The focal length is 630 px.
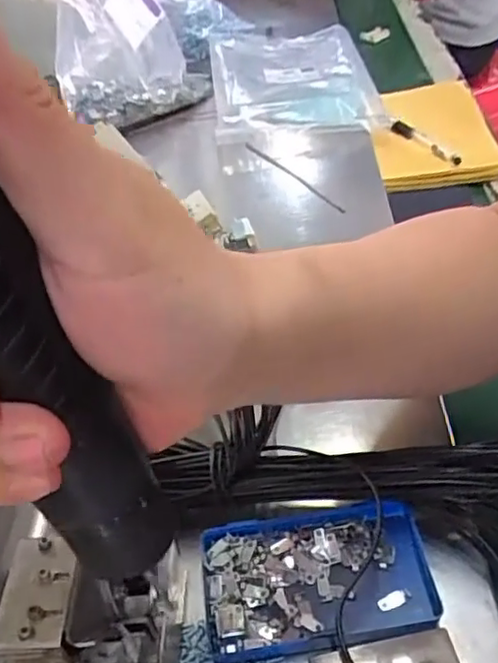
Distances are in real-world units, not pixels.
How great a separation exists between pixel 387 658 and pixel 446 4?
1459mm

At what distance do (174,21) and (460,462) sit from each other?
2.581 feet

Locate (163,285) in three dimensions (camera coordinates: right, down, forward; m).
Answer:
(-0.019, -0.010, 0.145)

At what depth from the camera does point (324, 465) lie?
1.083 feet

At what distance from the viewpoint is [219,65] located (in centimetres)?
84.0

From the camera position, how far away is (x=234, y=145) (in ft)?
2.31

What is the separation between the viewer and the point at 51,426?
143 millimetres

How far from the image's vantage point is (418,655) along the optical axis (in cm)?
25.6

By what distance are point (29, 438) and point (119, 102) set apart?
0.69 m

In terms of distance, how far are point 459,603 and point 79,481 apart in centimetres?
22.3

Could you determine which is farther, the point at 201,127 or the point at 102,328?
the point at 201,127

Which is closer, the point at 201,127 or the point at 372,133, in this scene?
the point at 372,133

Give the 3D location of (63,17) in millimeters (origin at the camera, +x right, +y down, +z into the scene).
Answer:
(-252, -421, 931)

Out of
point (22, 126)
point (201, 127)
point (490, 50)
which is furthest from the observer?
point (490, 50)

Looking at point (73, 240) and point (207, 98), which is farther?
point (207, 98)

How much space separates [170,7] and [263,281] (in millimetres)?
843

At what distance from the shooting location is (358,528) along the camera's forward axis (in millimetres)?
330

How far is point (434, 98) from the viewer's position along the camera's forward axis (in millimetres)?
808

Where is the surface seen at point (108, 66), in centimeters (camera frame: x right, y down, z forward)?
(-15.7, -29.3, 75.8)

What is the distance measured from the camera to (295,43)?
35.84 inches

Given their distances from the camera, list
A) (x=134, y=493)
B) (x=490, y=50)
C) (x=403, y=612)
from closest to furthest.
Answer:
1. (x=134, y=493)
2. (x=403, y=612)
3. (x=490, y=50)

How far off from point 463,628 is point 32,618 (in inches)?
7.93

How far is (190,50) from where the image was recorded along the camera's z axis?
92.4cm
